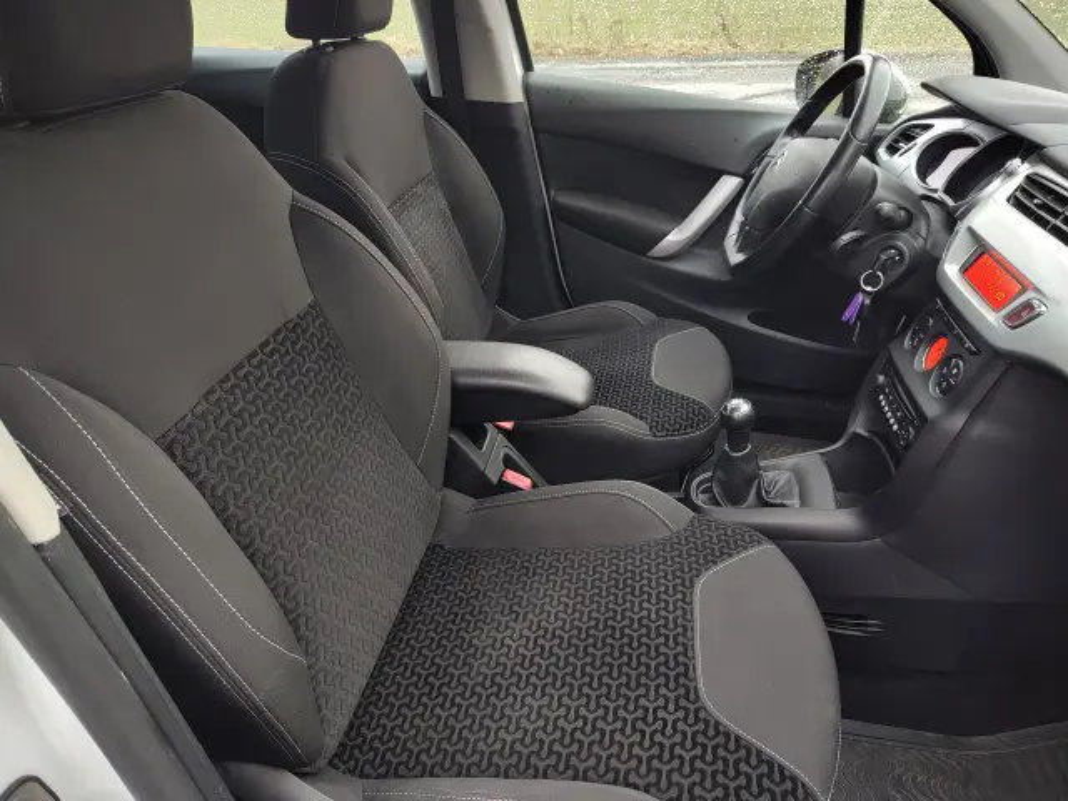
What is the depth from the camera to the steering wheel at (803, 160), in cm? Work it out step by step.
Edge pixels: (889, 61), (732, 272)
Physical size parallel to the image plane ≈ 42.8 cm
Apparent size = sqrt((889 - 732)^2 + (272 - 61)^2) = 263 px
Focal length ≈ 710 px
Depth = focal length * physical size / apparent size = 710 * 42.8 / 263 = 115.5 cm
